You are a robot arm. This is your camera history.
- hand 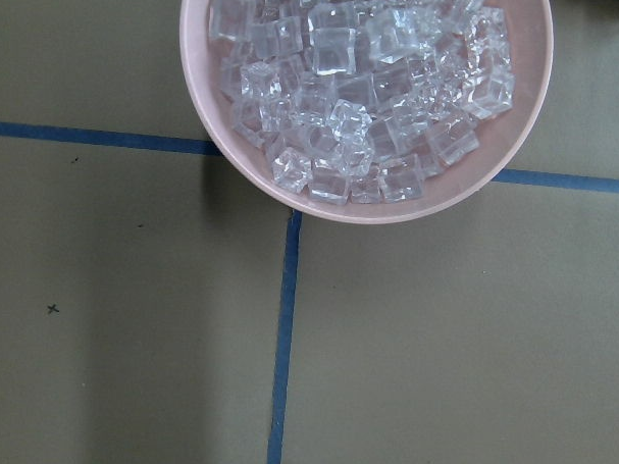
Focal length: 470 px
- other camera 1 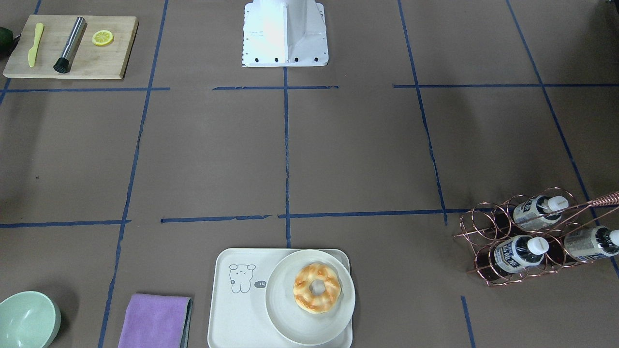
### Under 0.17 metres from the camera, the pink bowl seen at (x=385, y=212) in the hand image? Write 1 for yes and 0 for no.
0

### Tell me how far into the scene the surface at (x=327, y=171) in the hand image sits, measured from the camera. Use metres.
0.288 metres.

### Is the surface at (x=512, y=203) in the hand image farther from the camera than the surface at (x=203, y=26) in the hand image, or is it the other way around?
The surface at (x=512, y=203) in the hand image.

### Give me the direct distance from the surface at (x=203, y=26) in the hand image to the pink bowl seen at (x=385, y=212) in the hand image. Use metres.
0.147 metres.

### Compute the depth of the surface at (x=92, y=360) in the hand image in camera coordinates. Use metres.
0.337 metres.

